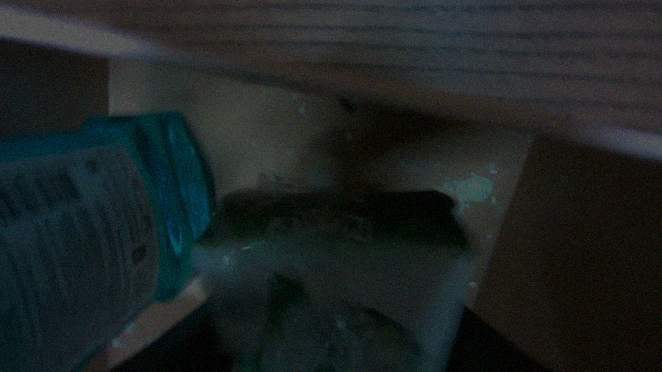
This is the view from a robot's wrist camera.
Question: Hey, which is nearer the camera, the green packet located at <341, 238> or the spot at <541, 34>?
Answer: the green packet located at <341, 238>

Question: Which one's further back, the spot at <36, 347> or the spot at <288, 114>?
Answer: the spot at <288, 114>

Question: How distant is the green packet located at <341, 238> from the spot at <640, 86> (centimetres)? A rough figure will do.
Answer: 14 centimetres

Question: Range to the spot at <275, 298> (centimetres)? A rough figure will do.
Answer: 6 centimetres

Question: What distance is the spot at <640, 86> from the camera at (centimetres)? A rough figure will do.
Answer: 12 centimetres

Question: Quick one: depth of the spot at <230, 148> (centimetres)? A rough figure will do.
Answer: 15 centimetres

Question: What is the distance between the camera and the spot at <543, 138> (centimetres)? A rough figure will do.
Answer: 13 centimetres

